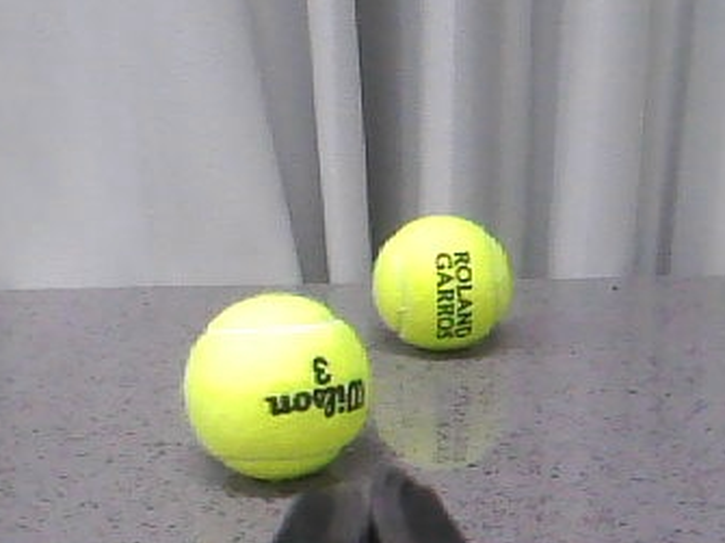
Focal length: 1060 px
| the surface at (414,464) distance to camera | 40 cm |
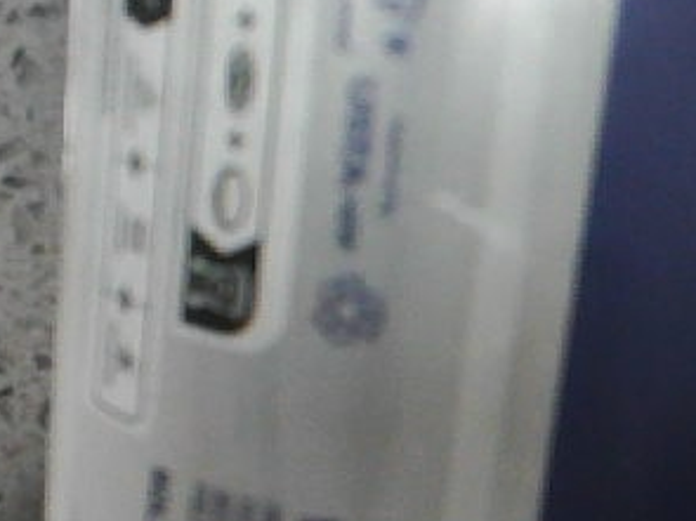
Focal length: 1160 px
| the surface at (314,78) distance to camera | 7 cm |
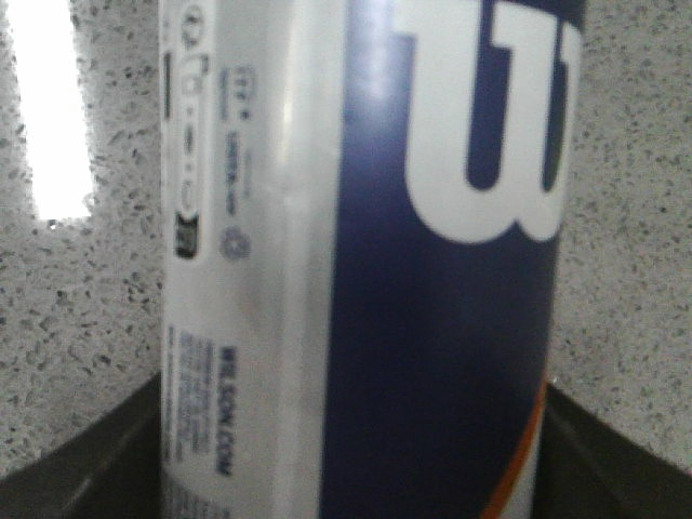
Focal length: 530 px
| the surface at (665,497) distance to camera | 7 cm |
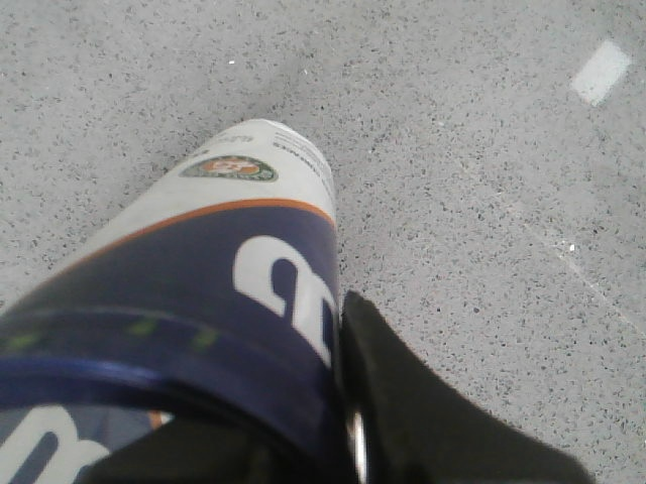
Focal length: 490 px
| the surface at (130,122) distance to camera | 28 cm |
